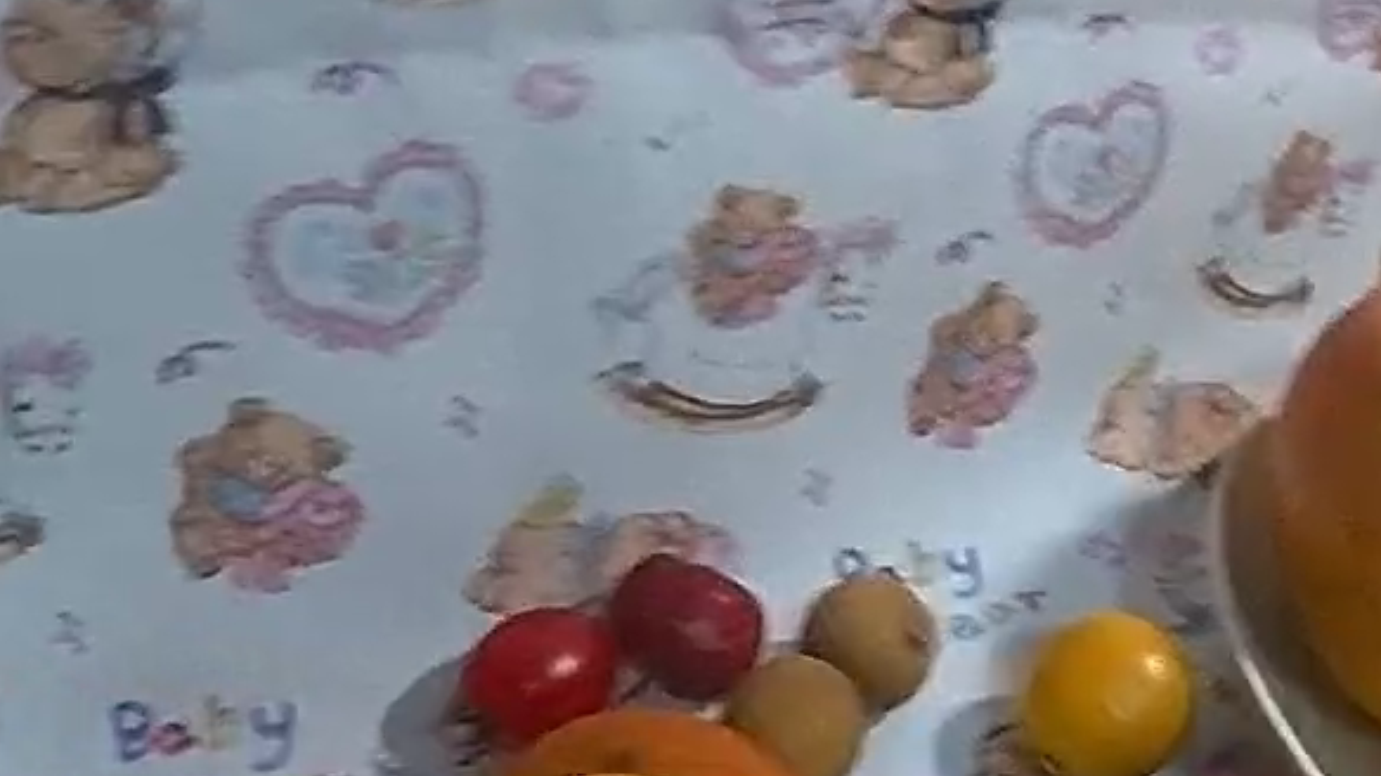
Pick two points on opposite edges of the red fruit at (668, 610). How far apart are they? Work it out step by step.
Actual size ≈ 2.5 cm
Endpoints: (624, 575), (744, 671)
Size in the image = √((744 - 624)² + (671 - 575)²) = 154 px
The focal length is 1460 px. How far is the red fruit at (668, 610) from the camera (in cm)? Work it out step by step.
Distance = focal length × actual size / size in the image = 1460 × 2.5 / 154 = 23.7 cm
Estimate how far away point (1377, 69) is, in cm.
26.3
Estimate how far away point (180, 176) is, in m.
0.19
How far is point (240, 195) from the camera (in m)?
0.20
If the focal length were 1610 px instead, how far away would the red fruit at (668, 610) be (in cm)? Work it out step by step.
Distance = focal length × actual size / size in the image = 1610 × 2.5 / 154 = 26.1 cm
